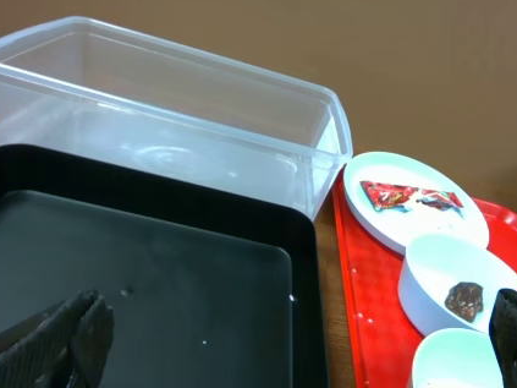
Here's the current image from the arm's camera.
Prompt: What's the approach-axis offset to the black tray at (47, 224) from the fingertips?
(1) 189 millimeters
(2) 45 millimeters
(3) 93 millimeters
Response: (1) 189 millimeters

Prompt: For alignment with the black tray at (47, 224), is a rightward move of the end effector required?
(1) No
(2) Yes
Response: (1) No

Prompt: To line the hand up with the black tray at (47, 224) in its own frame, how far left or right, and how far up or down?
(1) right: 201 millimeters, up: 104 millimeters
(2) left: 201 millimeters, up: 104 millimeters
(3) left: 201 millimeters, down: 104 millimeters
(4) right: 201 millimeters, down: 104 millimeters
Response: (3) left: 201 millimeters, down: 104 millimeters

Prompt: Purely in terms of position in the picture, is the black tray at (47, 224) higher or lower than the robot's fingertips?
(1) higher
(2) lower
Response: (1) higher

